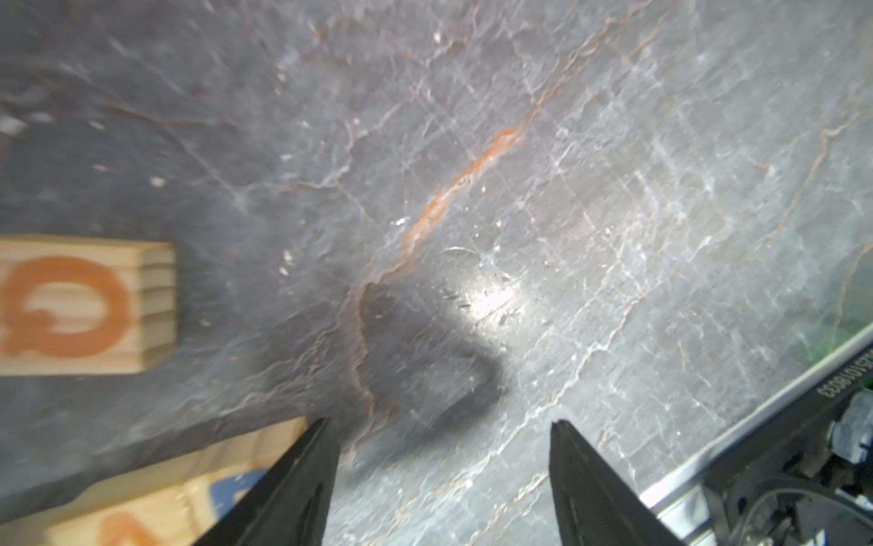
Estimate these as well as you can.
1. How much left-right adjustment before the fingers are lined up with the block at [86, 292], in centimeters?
Left 8.1 cm.
